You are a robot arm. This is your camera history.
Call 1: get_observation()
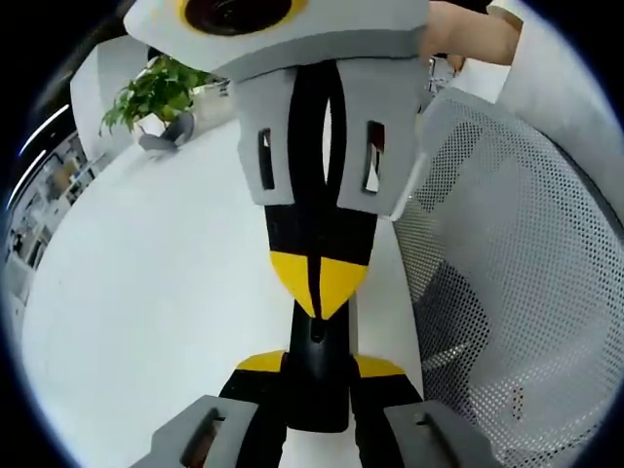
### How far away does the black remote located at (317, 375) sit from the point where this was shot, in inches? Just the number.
3.9

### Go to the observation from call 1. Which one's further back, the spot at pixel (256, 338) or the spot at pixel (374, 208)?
spot at pixel (256, 338)

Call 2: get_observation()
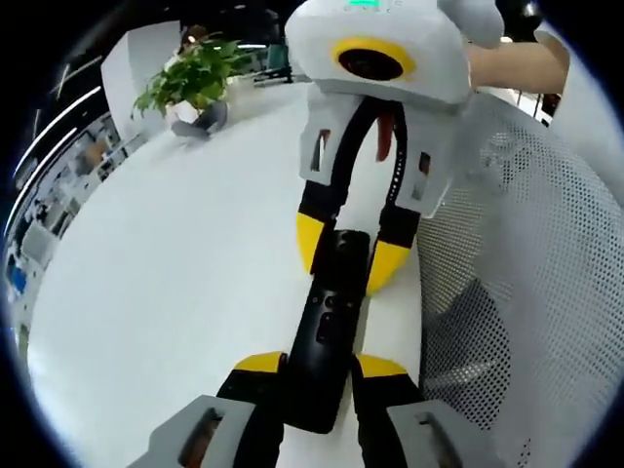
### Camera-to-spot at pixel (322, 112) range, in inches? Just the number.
4.0

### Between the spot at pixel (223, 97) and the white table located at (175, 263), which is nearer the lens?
white table located at (175, 263)

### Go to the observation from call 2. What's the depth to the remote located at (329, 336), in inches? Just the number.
4.7

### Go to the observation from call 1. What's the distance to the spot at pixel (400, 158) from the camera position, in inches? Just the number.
2.4

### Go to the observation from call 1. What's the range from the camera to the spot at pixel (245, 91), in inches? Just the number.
2.4

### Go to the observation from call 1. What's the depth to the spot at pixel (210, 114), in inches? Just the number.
16.7

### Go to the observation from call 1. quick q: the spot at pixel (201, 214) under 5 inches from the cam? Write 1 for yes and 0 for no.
0

